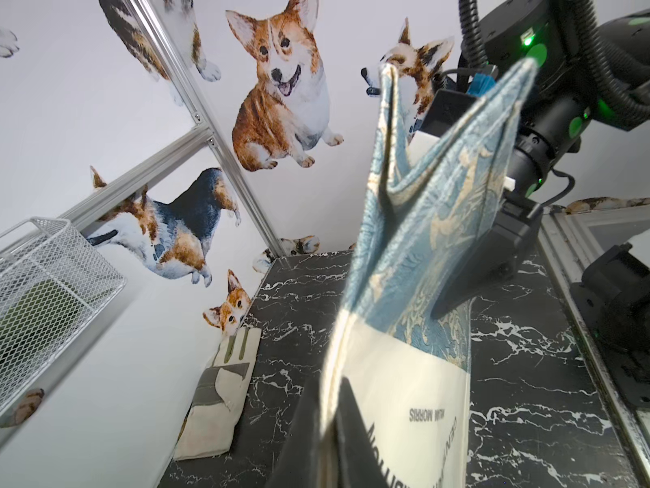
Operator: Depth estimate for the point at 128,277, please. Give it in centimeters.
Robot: It's 53.5 centimeters away.
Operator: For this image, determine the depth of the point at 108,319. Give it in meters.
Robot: It's roughly 0.499 meters from the lens.
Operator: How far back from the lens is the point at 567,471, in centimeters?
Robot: It's 33.9 centimeters away.
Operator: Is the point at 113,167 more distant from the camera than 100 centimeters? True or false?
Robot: False.
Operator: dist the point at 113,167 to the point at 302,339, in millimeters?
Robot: That's roughly 505 millimeters.
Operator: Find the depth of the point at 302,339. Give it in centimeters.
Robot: Around 63.7 centimeters.
